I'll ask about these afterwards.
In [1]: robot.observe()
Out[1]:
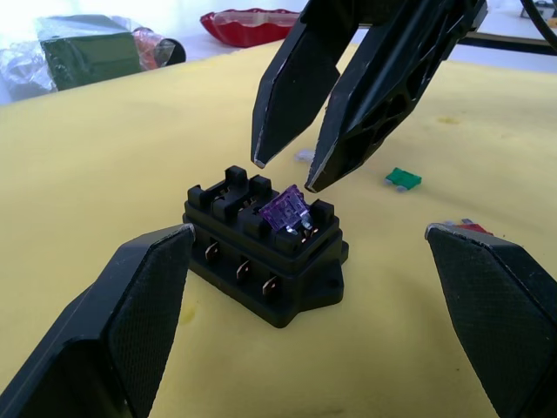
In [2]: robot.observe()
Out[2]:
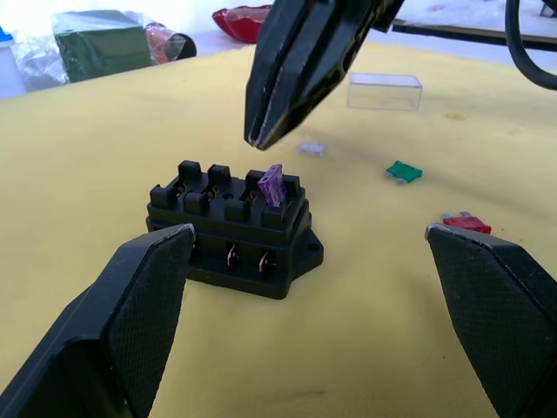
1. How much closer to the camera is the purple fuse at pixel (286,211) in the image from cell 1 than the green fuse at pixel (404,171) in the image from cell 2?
80 mm.
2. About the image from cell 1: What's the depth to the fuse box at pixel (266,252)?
Approx. 129 mm.
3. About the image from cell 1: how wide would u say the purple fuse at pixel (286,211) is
Approx. 17 mm.
